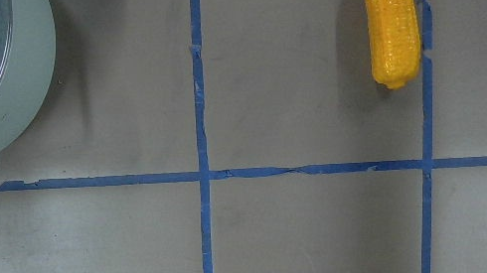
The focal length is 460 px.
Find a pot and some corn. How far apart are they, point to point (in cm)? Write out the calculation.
Pot: pixel (25, 58), depth ≈ 36.4 cm
Corn: pixel (392, 16), depth ≈ 43.0 cm
Offset in the image plane ≈ 32.5 cm
Depth offset = 43.0 - 36.4 = 6.6 cm
Total distance = sqrt(offset in the image plane^2 + depth offset^2) = sqrt(32.5^2 + 6.6^2) = 33.2 cm
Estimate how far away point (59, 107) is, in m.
0.472
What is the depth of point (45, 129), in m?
0.475
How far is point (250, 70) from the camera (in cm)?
47.0
